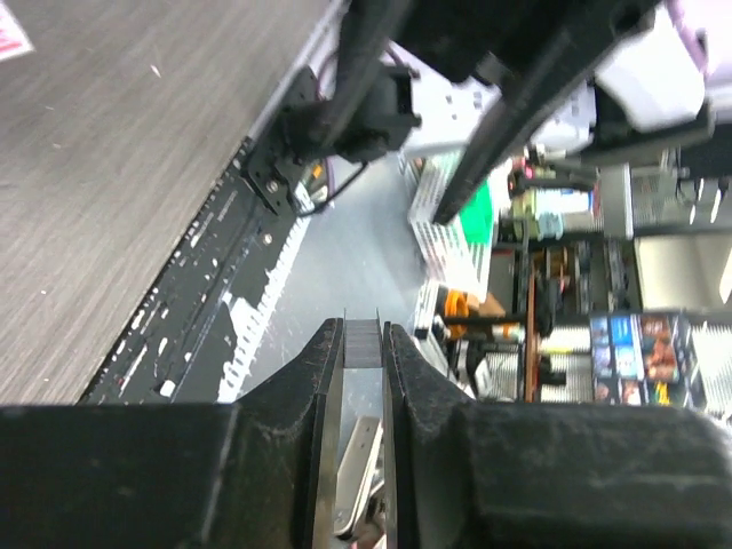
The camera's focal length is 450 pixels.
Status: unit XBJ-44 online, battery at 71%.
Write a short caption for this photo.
Gripper holding a small metallic strip in a workshop
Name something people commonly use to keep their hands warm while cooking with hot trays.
Oven mitts
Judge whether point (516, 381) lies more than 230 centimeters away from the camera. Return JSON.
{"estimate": true}
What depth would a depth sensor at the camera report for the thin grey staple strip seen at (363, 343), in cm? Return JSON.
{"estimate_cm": 14.5}
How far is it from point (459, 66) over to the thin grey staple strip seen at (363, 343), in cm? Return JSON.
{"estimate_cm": 12.5}
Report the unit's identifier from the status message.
XBJ-44
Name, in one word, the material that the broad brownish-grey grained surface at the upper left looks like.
Wood
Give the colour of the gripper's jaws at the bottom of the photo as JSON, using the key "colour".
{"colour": "black"}
